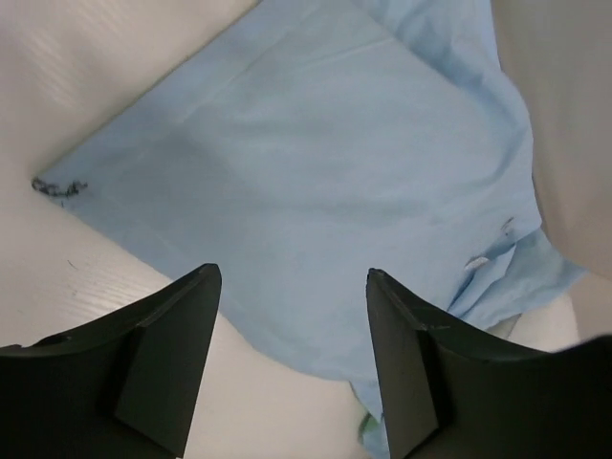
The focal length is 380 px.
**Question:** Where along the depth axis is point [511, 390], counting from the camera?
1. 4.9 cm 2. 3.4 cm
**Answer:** 1.

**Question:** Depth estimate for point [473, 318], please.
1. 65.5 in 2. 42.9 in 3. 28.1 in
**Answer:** 3.

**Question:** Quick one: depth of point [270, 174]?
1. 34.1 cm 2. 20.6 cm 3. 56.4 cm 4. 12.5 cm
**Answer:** 1.

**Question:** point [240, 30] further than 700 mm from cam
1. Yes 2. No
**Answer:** 2.

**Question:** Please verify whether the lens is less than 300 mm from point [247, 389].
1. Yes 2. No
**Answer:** 2.

